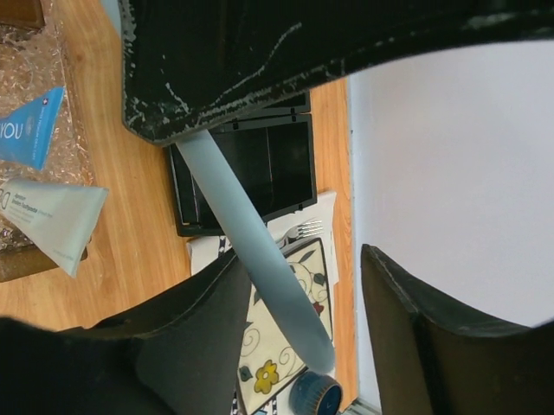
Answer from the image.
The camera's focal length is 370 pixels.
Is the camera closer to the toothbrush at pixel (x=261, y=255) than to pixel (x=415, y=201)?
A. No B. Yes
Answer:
B.
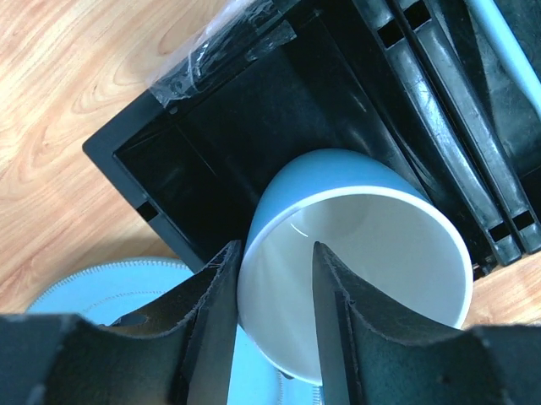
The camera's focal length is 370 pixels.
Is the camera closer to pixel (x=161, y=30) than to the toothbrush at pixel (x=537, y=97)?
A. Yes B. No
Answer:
B.
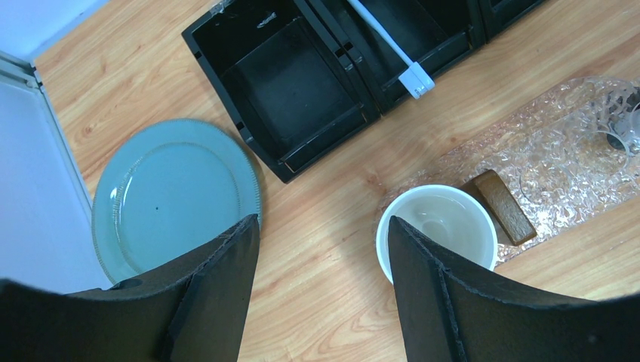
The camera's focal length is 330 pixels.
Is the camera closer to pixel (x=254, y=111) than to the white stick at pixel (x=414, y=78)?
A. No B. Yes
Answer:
A.
